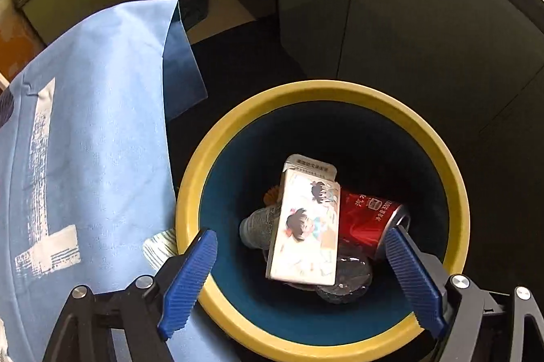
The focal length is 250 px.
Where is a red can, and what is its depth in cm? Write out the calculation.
Location: (366, 218)
Edge pixels: (363, 251), (377, 197)
Size in the image = sqrt((377 - 363)^2 + (251 - 197)^2) = 56 px
Physical size ≈ 5.0 cm
Distance from the camera = focal length * physical size / size in the image = 250 * 5.0 / 56 = 22.3 cm
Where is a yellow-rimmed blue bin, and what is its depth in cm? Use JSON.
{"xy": [385, 151], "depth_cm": 22.0}
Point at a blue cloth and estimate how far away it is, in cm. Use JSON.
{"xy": [108, 138], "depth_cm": 14.7}
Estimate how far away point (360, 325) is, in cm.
16.8
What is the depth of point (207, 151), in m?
0.184
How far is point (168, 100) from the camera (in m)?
0.408
